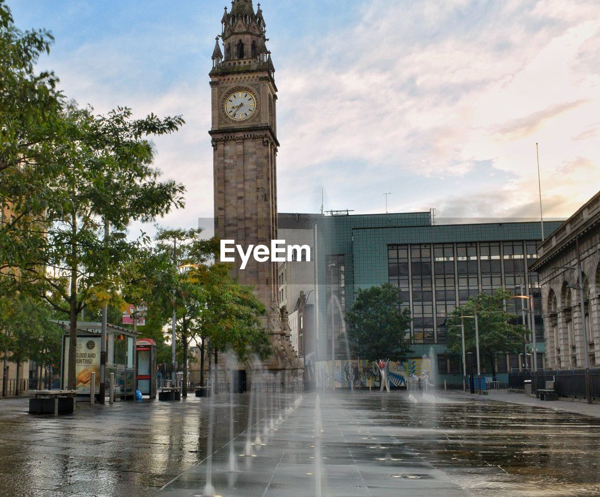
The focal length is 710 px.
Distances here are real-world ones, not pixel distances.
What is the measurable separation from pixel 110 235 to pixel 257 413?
8039 mm

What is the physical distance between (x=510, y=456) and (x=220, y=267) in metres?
35.0

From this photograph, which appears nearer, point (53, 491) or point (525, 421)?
point (53, 491)

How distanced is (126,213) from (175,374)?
1092 inches

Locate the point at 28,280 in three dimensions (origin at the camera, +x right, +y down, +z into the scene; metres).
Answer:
(-9.99, 1.17, 26.30)

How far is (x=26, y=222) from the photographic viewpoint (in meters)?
20.8

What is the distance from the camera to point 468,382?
66549mm

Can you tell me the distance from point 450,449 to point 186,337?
3822 cm

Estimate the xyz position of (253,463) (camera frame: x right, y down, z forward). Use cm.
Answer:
(-73, 335, 1112)

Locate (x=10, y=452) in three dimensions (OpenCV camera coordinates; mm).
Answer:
(-4793, 3378, 11844)

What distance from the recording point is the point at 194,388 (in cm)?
7457

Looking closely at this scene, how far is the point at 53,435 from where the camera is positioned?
595 inches

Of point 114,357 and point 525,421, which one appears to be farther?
point 114,357

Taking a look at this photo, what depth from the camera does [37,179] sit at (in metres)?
15.1

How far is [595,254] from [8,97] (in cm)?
4027

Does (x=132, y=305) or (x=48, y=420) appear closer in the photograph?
(x=48, y=420)

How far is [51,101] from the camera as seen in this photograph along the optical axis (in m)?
12.9

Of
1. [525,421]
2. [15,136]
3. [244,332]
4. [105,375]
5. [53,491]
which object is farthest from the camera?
[244,332]

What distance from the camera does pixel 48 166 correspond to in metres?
15.5

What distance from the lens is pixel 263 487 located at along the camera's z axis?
8.83 m

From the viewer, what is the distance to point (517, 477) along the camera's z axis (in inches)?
388

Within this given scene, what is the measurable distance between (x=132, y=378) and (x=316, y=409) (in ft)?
40.2

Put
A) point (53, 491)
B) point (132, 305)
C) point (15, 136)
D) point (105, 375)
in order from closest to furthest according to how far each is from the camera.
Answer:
point (53, 491) → point (15, 136) → point (105, 375) → point (132, 305)
